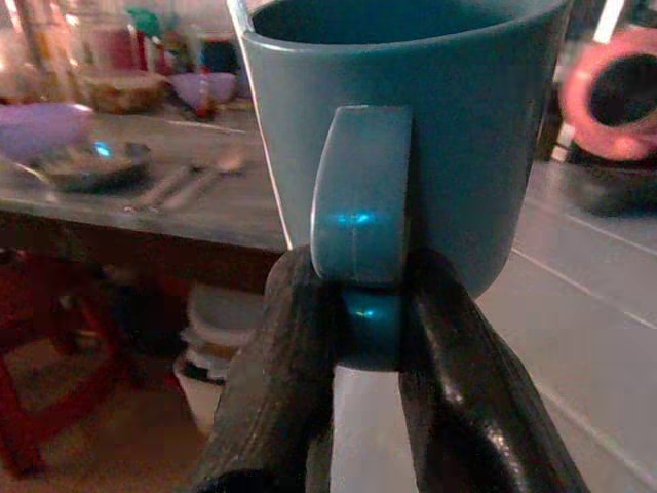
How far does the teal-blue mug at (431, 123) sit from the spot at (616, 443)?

18.7 cm

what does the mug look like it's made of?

It looks like glazed ceramic.

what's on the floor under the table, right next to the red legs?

a whitish bucket or bin

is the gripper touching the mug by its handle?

yes

